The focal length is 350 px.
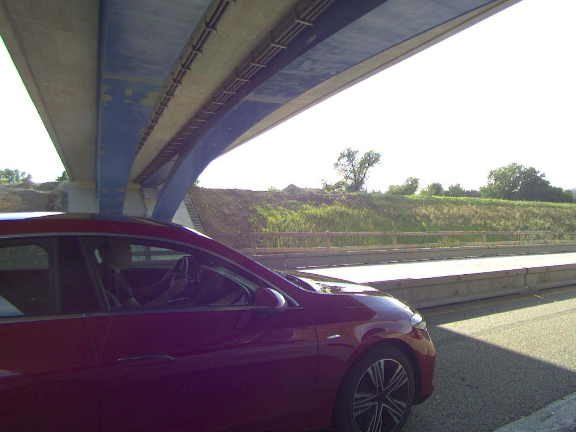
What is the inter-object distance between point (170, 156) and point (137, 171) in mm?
14301

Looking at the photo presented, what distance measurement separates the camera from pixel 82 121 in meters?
20.6

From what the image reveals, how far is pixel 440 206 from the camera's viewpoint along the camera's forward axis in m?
69.6

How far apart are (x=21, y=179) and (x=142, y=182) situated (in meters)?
15.7

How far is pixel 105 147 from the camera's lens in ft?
71.0

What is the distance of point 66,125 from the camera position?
21.3m

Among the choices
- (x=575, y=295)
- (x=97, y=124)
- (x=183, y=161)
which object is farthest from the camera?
(x=183, y=161)

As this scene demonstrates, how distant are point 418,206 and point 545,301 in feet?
209

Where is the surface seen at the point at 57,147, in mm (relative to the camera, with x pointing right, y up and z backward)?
(-17113, 4912, -27205)

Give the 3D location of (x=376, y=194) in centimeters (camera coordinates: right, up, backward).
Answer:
(1672, 387, -6588)

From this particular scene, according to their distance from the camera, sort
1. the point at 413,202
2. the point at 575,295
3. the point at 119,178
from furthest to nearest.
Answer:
the point at 413,202
the point at 119,178
the point at 575,295

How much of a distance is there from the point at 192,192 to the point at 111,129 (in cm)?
3011

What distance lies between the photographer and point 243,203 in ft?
166

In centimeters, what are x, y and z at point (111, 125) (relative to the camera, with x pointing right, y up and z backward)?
(-888, 439, -1829)

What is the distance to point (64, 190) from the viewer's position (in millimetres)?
42399

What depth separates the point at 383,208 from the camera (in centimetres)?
6129

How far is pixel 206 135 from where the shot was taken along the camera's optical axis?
2098 centimetres

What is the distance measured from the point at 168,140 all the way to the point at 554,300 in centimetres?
2381

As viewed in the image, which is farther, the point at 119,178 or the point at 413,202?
the point at 413,202

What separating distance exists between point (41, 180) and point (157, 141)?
1154 inches

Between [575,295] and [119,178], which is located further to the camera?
[119,178]

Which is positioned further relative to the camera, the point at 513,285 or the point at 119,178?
the point at 119,178

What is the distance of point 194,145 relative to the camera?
22610 mm
